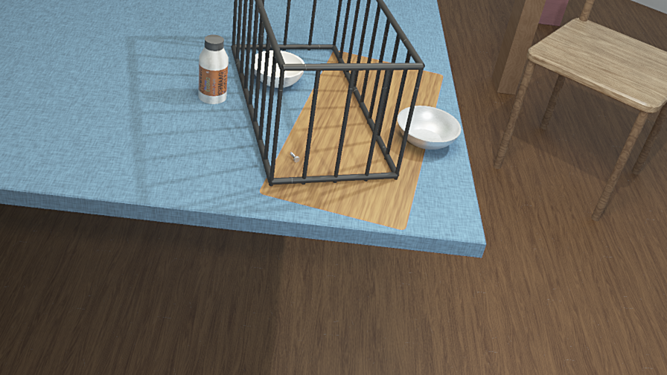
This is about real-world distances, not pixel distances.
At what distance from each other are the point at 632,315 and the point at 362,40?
1367 mm

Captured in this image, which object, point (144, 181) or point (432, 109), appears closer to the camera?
point (144, 181)

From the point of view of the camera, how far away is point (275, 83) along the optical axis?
1.244 meters

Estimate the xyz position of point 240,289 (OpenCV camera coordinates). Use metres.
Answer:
(-0.253, 0.280, 2.021)

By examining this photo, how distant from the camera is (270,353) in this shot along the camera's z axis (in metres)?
1.866

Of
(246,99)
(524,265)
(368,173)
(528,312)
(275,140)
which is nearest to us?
(275,140)

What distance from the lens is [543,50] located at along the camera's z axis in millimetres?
2372

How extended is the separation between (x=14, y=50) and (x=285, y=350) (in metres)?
0.991

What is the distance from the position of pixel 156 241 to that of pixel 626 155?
145.1 cm

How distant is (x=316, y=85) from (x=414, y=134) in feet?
0.943

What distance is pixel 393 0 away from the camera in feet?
5.319

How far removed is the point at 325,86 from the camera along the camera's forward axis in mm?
1298

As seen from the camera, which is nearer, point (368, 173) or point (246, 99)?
point (368, 173)

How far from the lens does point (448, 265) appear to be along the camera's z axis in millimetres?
2206

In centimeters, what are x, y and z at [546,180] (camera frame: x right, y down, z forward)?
(75.1, -2.5, 261.4)

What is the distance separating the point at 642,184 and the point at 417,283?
1072 mm

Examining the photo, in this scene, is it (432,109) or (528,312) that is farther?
(528,312)

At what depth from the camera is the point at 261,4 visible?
1067 millimetres

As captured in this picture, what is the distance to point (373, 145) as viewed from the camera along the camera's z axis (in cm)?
105.9

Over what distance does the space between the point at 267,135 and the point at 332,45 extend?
0.397 meters

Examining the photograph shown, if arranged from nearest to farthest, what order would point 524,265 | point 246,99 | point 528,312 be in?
point 246,99 < point 528,312 < point 524,265

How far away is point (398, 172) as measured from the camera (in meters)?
1.105

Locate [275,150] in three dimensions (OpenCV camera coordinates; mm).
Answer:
(-80, -51, 1023)
